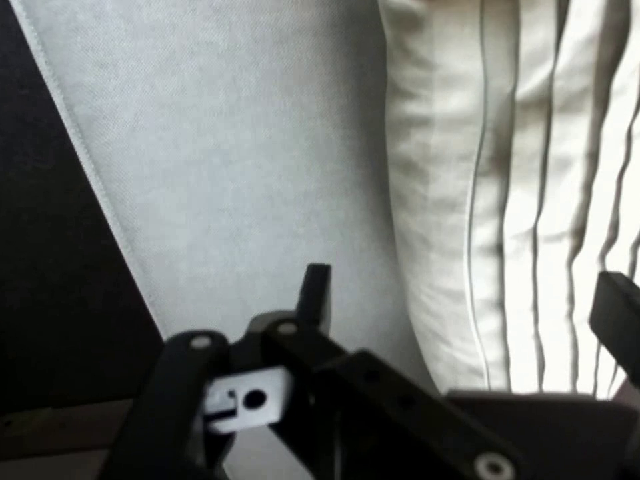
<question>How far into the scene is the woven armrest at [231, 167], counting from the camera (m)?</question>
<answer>That's 0.329 metres.</answer>
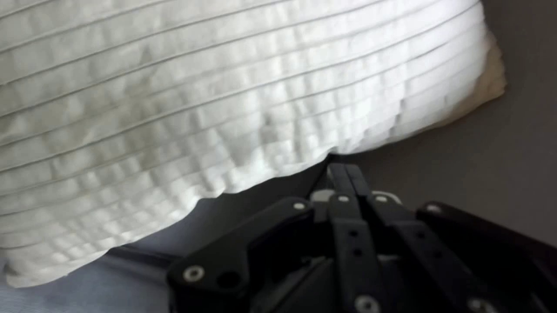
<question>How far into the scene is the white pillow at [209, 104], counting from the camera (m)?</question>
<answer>That's 0.183 metres.</answer>
